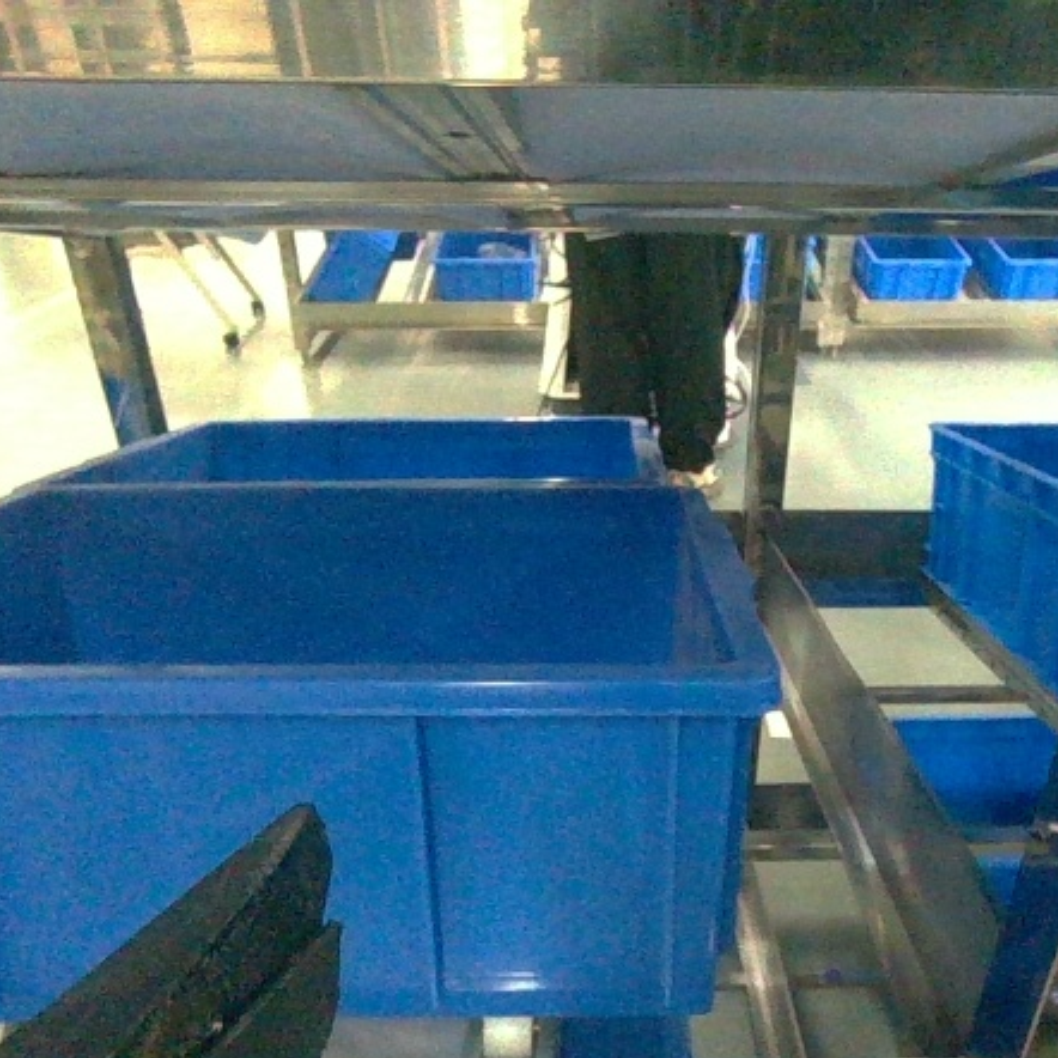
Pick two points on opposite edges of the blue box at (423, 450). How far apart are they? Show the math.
True size ≈ 48.6 cm
Opposite edges: (113, 452), (656, 450)
Apparent size = sqrt((656 - 113)^2 + (452 - 450)^2) = 543 px
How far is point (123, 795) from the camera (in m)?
0.378
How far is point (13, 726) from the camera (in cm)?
36.5
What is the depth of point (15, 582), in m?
0.631
